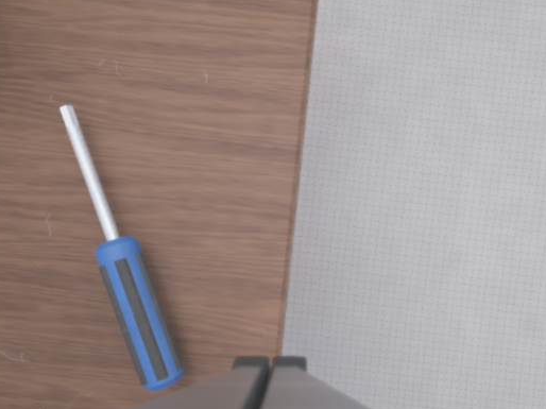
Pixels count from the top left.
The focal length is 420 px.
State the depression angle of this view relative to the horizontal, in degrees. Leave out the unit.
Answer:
84
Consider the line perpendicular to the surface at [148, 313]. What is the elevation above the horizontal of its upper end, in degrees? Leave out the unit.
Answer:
37
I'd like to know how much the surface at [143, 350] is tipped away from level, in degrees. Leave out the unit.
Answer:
8
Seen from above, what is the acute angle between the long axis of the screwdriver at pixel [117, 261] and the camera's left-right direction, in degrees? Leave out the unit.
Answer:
71
